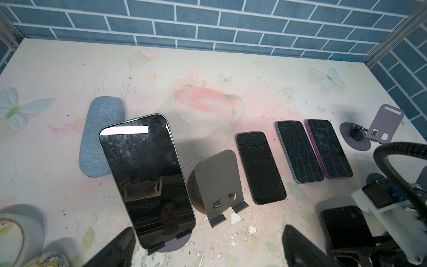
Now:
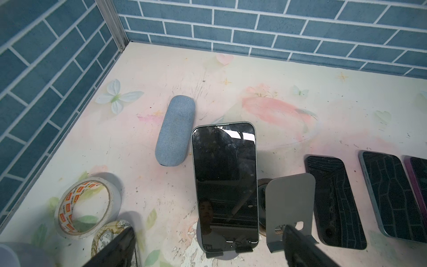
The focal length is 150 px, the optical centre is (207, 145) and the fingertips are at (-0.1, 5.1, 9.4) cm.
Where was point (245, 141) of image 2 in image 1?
[159, 132]
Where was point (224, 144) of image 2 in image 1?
[139, 139]
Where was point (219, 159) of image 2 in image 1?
[136, 156]
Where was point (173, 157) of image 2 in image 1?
[102, 165]
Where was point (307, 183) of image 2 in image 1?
[231, 158]
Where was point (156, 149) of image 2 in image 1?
[79, 161]
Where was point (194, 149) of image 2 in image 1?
[106, 152]
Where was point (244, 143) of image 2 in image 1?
[159, 134]
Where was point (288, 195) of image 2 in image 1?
[215, 172]
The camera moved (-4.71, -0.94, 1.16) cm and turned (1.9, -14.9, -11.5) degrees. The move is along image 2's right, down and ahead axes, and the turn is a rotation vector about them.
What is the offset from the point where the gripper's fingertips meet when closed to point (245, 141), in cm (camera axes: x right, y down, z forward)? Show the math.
In image 1: (159, 132)
Lens distortion: small
With the camera's turn undone = (159, 132) rotated by (-1.9, 14.9, 11.5) degrees = (202, 132)
Disparity in x = 202 - 245 = -43 px
Pixels from centre = 202 - 207 = -5 px
Depth = (focal length × move right - pixels from centre × move ahead) / disparity = (150 × (-4.71) - (-5) × 1.16) / (-43) = (-706.5 - (-5.8)) / (-43) = -700.7 / (-43) = 16.3 cm
Right of the camera = (x - centre x) × depth / focal length = (245 - 207) × 16.3 / 150 = 4.1 cm
Down from the camera = (y - centre y) × depth / focal length = (141 - 145) × 16.3 / 150 = -0.4 cm
Offset = (right, down, depth) - fingertips = (4.1, -0.4, 16.3) - (-0.1, 5.1, 9.4) = (4.2, -5.5, 6.9) cm
Would the fingertips close on that exact spot? no
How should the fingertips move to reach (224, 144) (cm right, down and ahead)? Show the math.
In image 1: (139, 139)
Lens distortion: small
With the camera's turn undone = (139, 139) rotated by (-1.9, 14.9, 11.5) degrees = (184, 136)
Disparity in x = 184 - 224 = -40 px
Pixels from centre = 184 - 207 = -23 px
Depth = (focal length × move right - pixels from centre × move ahead) / disparity = (150 × (-4.71) - (-23) × 1.16) / (-40) = (-706.5 - (-26.68)) / (-40) = -679.82 / (-40) = 17.0 cm
Right of the camera = (x - centre x) × depth / focal length = (224 - 207) × 17.0 / 150 = 1.9 cm
Down from the camera = (y - centre y) × depth / focal length = (144 - 145) × 17.0 / 150 = -0.1 cm
Offset = (right, down, depth) - fingertips = (1.9, -0.1, 17.0) - (-0.1, 5.1, 9.4) = (2.0, -5.2, 7.6) cm
Would the fingertips close on that exact spot? no
